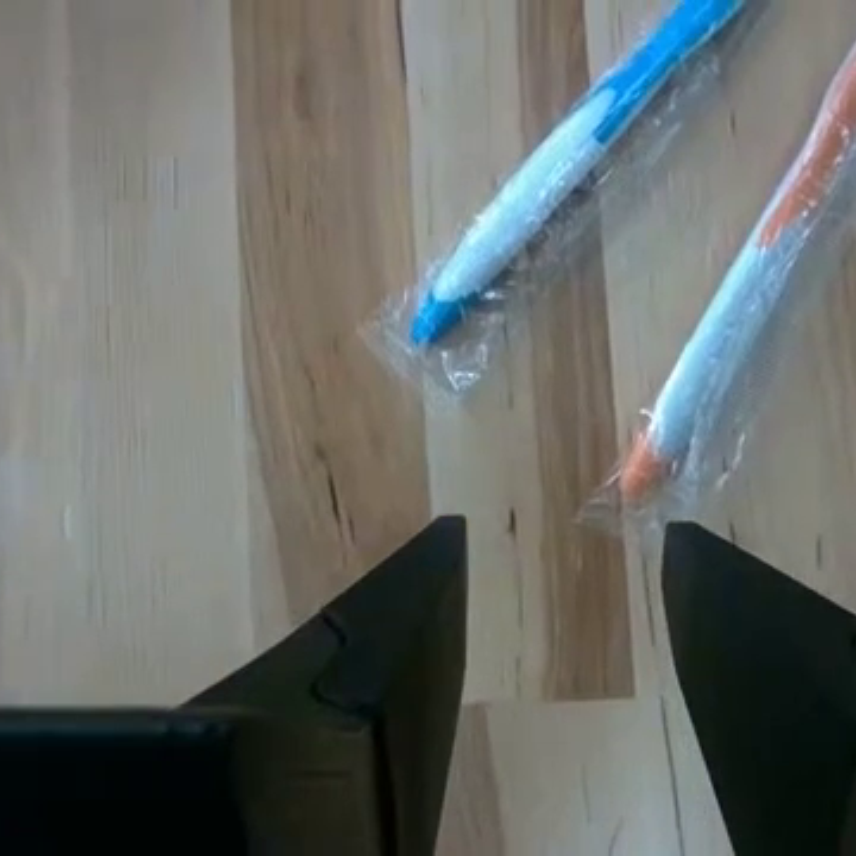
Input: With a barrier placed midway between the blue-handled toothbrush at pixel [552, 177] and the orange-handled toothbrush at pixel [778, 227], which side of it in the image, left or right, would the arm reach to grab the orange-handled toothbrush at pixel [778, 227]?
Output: right
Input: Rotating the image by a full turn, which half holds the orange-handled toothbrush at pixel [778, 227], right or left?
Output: right
